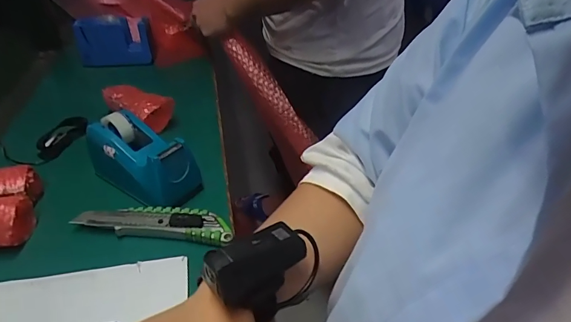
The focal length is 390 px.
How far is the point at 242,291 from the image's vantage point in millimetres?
252

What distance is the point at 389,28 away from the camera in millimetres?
694

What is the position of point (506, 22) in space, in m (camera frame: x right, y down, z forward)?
(0.112, -0.070, 0.197)

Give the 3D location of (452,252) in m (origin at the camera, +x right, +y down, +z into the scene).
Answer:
(0.073, 0.040, 0.171)

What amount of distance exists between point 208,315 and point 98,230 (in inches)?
7.93

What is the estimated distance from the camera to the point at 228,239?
389 millimetres

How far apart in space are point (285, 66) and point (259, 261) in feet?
1.689

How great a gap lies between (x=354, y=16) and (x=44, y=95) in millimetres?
537

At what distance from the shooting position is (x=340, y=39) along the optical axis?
2.220 ft

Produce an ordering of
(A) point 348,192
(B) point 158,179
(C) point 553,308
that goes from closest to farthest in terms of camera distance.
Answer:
(C) point 553,308, (A) point 348,192, (B) point 158,179

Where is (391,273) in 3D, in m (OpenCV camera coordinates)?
(0.053, 0.057, 0.196)

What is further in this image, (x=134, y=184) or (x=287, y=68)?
(x=287, y=68)

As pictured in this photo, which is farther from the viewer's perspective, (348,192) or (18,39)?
(18,39)

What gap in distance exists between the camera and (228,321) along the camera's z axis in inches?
10.35

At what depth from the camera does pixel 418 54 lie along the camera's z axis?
28.2 centimetres

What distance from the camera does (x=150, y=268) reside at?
0.366 meters

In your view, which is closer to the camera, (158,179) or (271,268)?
(271,268)

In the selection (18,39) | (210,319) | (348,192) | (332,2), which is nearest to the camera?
(210,319)

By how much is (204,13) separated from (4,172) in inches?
18.67

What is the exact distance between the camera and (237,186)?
1.426m

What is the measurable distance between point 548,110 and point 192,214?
1.122 feet

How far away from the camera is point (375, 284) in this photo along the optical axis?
8.03 inches
